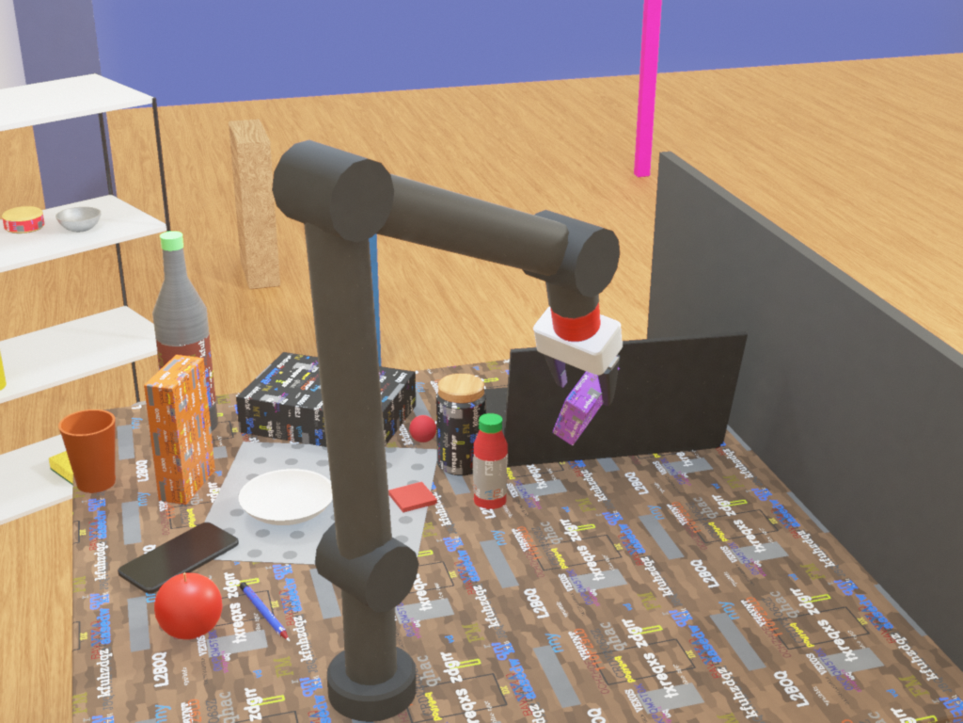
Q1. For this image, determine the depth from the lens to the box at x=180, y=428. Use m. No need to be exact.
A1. The box at x=180, y=428 sits about 1.6 meters away.

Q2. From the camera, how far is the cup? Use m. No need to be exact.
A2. Looks like 1.7 meters.

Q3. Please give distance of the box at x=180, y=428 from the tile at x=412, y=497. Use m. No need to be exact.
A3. approx 0.3 meters

